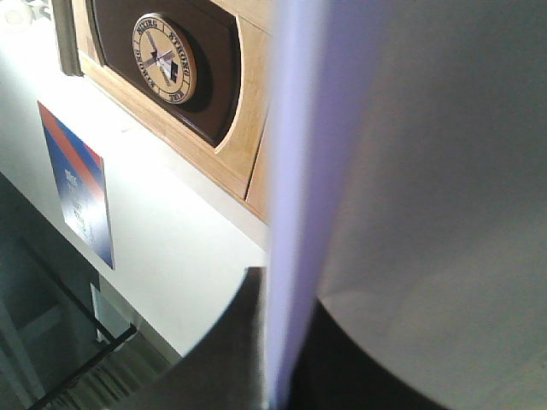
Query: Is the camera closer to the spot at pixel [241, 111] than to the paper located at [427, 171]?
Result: No.
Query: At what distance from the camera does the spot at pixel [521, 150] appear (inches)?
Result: Approximately 12.5 in.
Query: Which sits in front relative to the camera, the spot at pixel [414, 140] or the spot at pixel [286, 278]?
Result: The spot at pixel [286, 278].
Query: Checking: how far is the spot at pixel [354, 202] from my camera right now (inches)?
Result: Approximately 13.7 in.
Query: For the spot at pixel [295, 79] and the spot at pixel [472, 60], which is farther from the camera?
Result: The spot at pixel [472, 60].
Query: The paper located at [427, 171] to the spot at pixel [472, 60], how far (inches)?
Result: Approximately 3.6 in.
